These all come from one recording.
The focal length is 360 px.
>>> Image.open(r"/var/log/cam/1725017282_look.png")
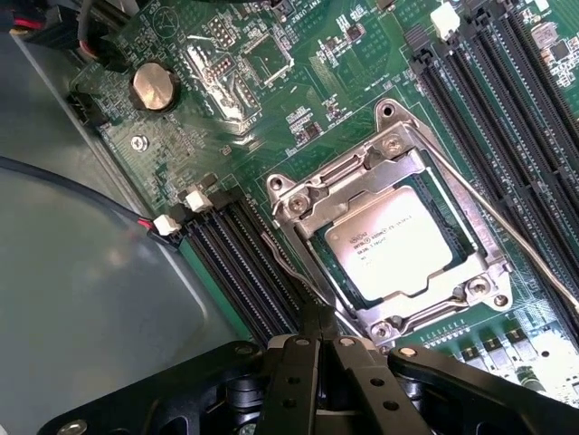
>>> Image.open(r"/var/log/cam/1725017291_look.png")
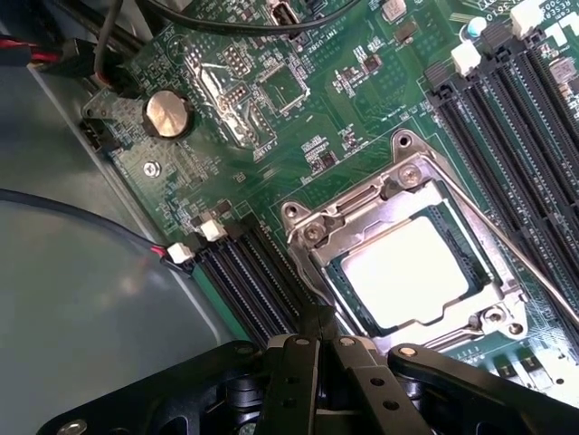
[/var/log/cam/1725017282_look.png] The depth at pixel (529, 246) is fourteen centimetres.
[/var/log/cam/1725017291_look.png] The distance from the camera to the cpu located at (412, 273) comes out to fifteen centimetres.
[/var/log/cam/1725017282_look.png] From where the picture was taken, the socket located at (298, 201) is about sixteen centimetres away.
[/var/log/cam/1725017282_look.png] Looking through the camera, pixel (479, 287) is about fifteen centimetres away.
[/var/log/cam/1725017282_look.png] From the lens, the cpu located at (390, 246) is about fifteen centimetres away.
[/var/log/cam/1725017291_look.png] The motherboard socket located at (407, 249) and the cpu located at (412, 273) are one centimetre apart.
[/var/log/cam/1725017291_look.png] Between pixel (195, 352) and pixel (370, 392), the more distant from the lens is pixel (195, 352).
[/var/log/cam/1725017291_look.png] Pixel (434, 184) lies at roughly fourteen centimetres from the camera.
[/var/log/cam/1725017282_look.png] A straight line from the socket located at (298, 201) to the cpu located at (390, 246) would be four centimetres long.
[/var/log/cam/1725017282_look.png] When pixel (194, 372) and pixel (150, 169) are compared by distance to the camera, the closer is pixel (194, 372).
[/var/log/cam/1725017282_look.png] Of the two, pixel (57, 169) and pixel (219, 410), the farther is pixel (57, 169).
